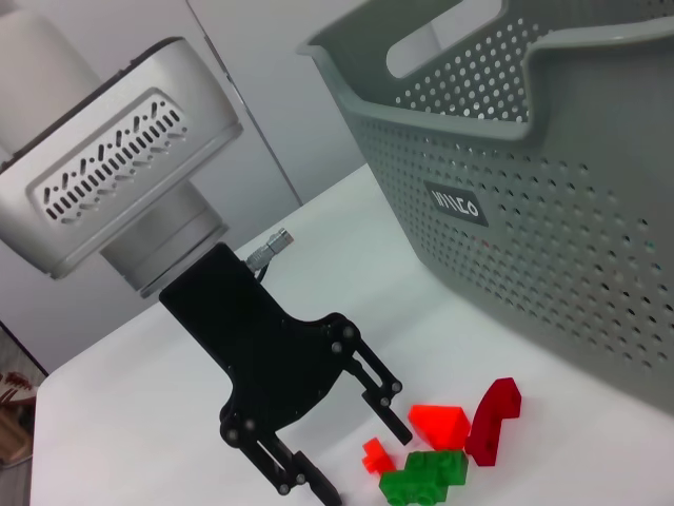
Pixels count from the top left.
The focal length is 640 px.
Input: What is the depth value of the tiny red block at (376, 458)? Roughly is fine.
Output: Around 36 centimetres
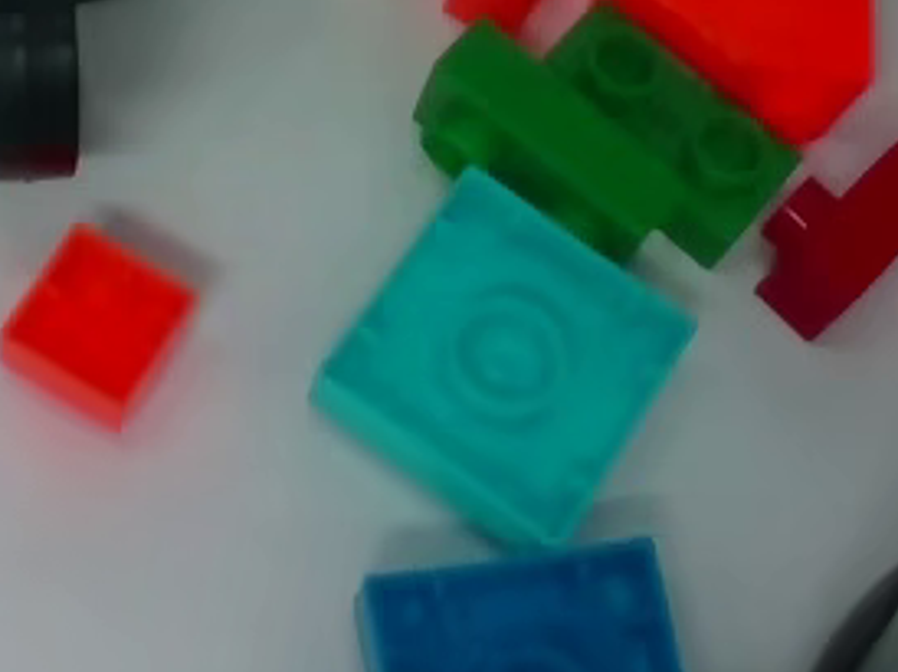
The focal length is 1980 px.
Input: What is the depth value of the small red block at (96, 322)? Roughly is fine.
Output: Around 21 centimetres
